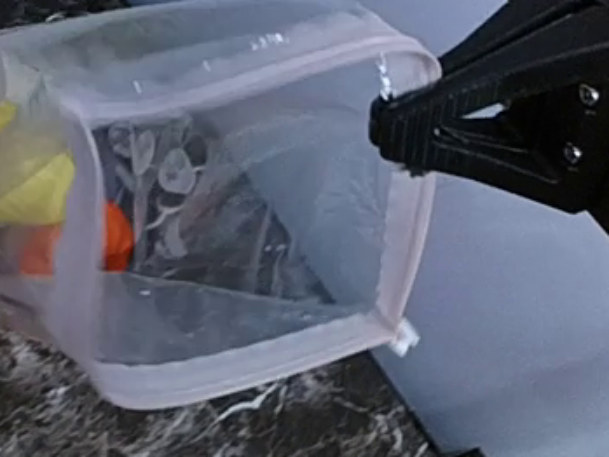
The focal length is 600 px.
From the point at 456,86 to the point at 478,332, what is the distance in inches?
19.45

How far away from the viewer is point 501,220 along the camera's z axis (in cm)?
56.8

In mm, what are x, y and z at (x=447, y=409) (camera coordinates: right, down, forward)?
(164, 204, 646)

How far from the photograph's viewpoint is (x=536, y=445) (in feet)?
1.988

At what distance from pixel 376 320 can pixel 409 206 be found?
0.060m

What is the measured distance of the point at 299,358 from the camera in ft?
0.755

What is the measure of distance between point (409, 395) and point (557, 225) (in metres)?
0.255

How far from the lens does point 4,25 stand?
0.456m

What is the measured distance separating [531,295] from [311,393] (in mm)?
244

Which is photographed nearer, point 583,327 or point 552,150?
point 552,150

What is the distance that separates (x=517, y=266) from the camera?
1.880 ft

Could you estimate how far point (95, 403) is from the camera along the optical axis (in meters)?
0.348

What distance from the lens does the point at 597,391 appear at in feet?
1.844

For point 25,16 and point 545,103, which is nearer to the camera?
point 545,103

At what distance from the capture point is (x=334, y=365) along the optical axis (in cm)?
53.5

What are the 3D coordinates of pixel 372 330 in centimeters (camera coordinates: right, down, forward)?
(2.8, 4.1, 24.1)

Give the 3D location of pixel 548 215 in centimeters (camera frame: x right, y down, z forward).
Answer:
(23.6, -0.9, 54.6)

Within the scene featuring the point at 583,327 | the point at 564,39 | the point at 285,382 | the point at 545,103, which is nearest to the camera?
the point at 564,39

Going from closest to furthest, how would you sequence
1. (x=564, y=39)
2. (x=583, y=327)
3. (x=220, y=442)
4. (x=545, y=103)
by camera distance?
(x=564, y=39) < (x=545, y=103) < (x=220, y=442) < (x=583, y=327)

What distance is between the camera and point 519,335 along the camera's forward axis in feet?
1.932

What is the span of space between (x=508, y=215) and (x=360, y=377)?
21.0 centimetres

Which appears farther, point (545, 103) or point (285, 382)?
point (285, 382)

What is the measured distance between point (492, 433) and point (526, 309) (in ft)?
0.507
